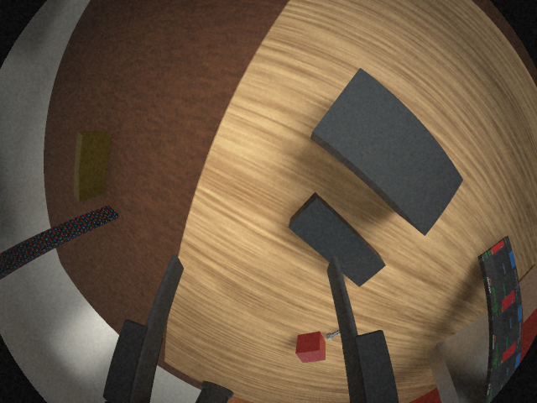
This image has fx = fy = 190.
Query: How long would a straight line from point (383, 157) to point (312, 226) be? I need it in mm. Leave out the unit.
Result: 63
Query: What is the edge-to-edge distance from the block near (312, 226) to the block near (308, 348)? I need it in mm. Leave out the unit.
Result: 87
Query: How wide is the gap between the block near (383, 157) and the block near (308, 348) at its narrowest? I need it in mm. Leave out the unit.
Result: 149
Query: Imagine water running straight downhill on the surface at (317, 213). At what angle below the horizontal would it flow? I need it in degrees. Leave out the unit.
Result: 0
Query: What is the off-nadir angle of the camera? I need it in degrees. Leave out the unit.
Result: 19
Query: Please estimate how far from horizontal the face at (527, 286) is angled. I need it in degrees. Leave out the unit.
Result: 45
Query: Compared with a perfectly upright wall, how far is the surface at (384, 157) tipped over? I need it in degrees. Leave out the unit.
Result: 90
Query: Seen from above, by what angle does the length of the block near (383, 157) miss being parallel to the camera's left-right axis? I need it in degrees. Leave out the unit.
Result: 35
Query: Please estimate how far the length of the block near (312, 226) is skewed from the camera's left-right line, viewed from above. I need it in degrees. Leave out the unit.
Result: 39
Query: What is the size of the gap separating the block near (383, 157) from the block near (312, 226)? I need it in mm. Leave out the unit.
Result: 28
